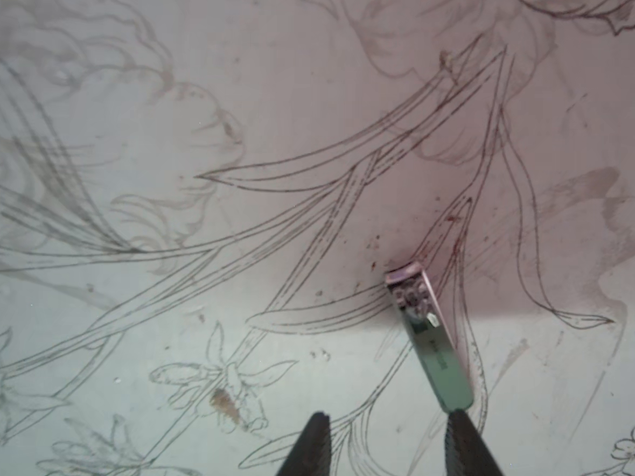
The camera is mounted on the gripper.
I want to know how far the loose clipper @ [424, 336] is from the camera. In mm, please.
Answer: About 115 millimetres.
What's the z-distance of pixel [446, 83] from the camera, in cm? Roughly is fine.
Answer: About 10 centimetres.
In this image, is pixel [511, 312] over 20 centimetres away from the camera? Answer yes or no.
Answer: No.
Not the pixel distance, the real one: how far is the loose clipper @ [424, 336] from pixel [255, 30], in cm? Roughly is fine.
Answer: About 10 centimetres.
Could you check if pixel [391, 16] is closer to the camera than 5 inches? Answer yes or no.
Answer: Yes.
